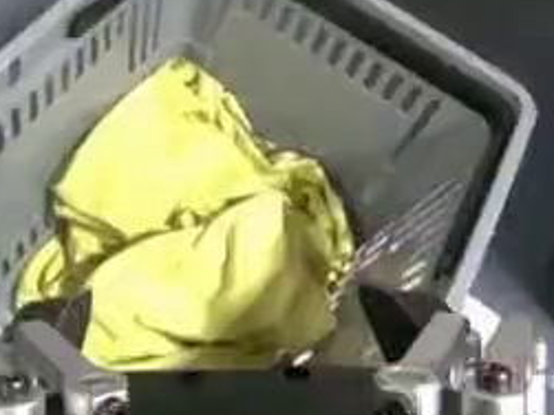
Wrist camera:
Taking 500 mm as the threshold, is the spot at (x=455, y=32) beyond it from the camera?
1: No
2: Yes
2
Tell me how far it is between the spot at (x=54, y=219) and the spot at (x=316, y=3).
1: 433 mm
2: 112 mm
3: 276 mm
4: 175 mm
3
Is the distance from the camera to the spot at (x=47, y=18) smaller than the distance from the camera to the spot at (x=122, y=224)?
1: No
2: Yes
2
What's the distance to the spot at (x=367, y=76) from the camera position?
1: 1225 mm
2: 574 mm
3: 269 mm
2
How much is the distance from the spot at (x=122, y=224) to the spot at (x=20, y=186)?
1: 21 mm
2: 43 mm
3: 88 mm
3
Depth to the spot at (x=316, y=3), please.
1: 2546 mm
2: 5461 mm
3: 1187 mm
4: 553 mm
4
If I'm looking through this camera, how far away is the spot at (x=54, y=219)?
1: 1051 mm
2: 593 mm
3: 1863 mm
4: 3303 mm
2
